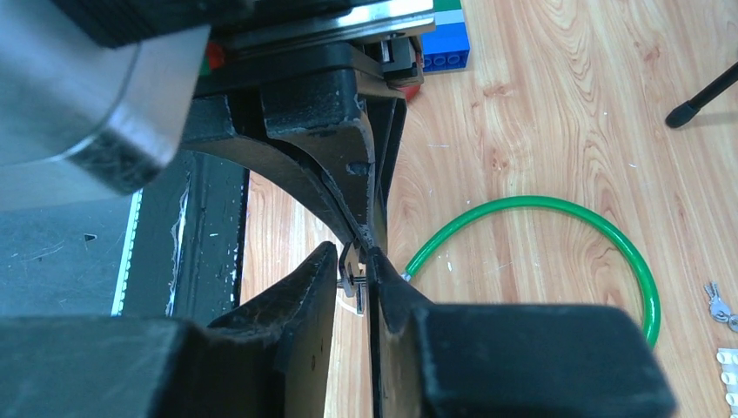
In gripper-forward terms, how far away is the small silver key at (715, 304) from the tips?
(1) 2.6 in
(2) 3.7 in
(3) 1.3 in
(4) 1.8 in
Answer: (1)
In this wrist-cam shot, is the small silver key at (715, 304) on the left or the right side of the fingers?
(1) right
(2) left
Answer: (1)
